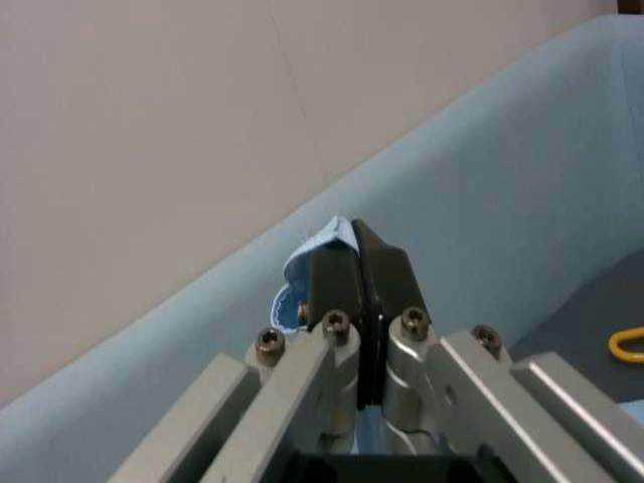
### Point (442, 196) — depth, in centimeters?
About 56.3cm from the camera.

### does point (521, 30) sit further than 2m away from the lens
Nope

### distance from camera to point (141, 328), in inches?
Roughly 20.2in.

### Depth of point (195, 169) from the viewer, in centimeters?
Point (195, 169) sits about 54.7cm away.

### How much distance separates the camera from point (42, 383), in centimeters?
Somewhere near 50.1cm.

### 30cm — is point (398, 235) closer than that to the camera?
Nope

